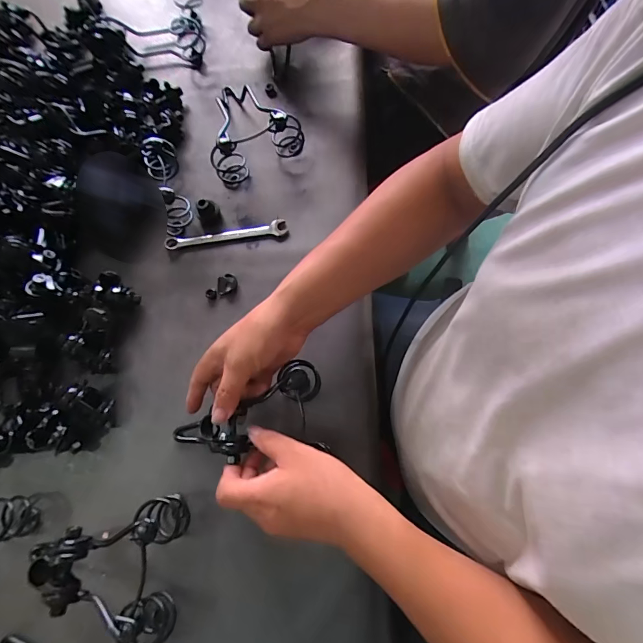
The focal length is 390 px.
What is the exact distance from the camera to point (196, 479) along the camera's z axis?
0.439 meters

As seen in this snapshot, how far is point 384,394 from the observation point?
522 mm

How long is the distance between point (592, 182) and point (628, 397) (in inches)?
4.55

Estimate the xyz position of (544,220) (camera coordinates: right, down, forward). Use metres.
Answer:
(0.139, -0.063, 0.242)

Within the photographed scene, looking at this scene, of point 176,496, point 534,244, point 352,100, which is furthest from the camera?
point 352,100

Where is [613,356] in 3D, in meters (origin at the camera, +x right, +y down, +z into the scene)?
(0.151, 0.018, 0.200)

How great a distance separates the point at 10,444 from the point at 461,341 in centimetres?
48.6

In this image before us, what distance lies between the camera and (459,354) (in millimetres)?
333

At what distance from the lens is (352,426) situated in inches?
17.99

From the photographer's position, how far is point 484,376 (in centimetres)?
30.1

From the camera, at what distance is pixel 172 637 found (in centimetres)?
39.6

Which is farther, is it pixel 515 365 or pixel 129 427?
pixel 129 427

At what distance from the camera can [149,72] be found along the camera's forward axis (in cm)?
60.7

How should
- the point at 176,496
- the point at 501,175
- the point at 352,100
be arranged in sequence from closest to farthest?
the point at 501,175, the point at 176,496, the point at 352,100

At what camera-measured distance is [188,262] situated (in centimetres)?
51.7

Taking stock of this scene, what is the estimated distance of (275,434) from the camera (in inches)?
14.63

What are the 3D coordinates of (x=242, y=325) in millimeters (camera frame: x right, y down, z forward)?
(-78, 4, 381)

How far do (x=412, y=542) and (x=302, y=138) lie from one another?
510 millimetres

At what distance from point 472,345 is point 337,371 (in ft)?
0.633

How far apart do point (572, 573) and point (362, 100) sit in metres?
0.592

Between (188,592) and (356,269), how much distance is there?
381 millimetres

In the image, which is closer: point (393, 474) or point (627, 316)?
point (627, 316)
